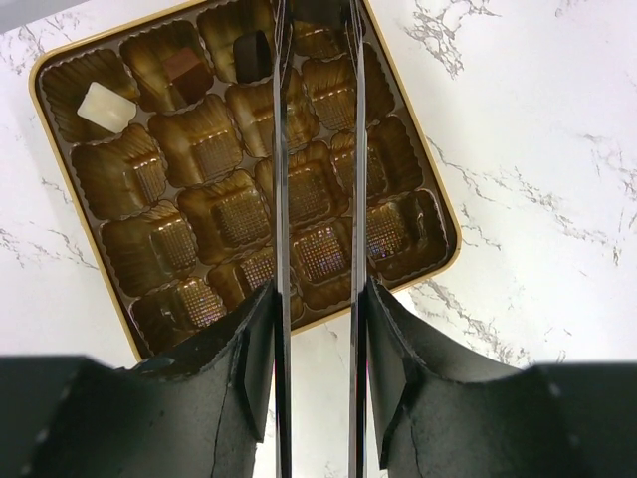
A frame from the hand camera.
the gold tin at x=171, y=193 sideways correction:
7.6 centimetres to the left
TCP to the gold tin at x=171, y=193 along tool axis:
6.5 centimetres
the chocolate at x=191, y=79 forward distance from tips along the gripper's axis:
12.1 centimetres
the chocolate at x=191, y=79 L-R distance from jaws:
7.0 centimetres to the left
